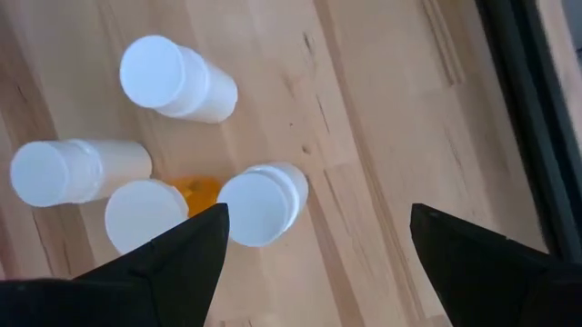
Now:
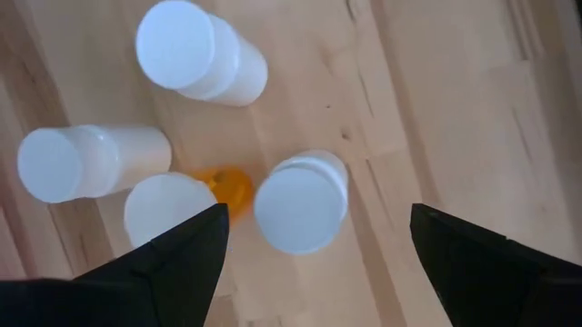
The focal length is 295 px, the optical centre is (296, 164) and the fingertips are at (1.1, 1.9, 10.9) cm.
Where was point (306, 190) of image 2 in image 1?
[260, 192]
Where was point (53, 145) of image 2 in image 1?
[44, 156]
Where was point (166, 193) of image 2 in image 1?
[144, 196]
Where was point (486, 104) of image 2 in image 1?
[422, 122]
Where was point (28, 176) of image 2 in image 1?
[19, 182]
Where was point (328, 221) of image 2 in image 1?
[279, 218]
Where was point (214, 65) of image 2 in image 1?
[185, 88]
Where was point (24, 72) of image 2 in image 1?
[17, 93]
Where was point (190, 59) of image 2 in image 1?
[166, 84]
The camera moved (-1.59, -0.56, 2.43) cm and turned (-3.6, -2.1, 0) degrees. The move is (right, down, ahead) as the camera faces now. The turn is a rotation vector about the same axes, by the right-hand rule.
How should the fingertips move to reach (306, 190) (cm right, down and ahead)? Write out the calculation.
In image 1: (260, 192)
Lens distortion: small
Without the rotation = (260, 192) rotated by (3.6, 2.1, 0) degrees = (271, 173)
Shift in x = 271 - 306 = -35 px
Pixels from centre = 271 - 296 = -25 px
Depth = (focal length · move right - pixels from centre · move ahead) / shift = (295 · (-1.59) - (-25) · 2.43) / (-35) = (-469.05 - (-60.75)) / (-35) = -408.3 / (-35) = 11.7 cm
Right of the camera = (x - centre x) · depth / focal length = (306 - 296) · 11.7 / 295 = 0.4 cm
Down from the camera = (y - centre y) · depth / focal length = (190 - 164) · 11.7 / 295 = 1.0 cm
From the fingertips = (right, down, depth) - fingertips = (0.4, 1.0, 11.7) - (1.1, 1.9, 10.9) = (-0.7, -0.9, 0.8) cm
Between the fingers? maybe
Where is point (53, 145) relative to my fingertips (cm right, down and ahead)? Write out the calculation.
In image 1: (44, 156)
Lens distortion: small
Without the rotation = (44, 156) rotated by (3.6, 2.1, 0) degrees = (61, 138)
Shift in x = 61 - 53 = 8 px, too small to triangulate
Estimated depth ≈ 13.3 cm
Right of the camera ≈ -11.1 cm
Down from the camera ≈ -0.8 cm
From the fingertips = (right, down, depth) - fingertips = (-11.1, -0.8, 13.3) - (1.1, 1.9, 10.9) = (-12.2, -2.7, 2.4) cm
Between the fingers? no
